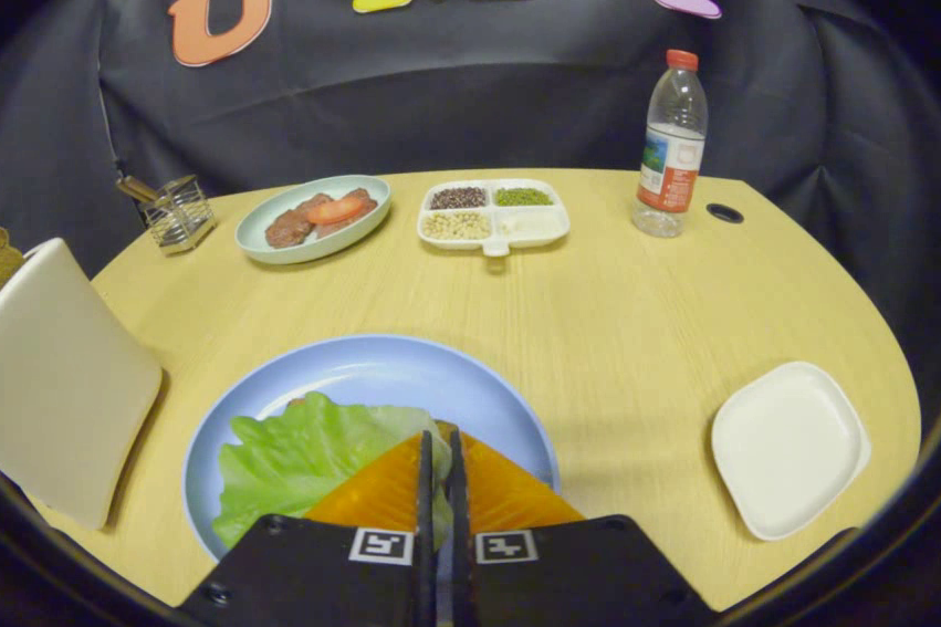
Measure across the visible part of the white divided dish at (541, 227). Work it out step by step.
Actual size ≈ 16.7 cm
Edges: (417, 221), (567, 215)
Apparent size = √((567 − 417)² + (221 − 215)²) = 150 px
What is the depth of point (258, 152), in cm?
64.3
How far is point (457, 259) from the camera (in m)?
0.345
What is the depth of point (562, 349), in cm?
23.7
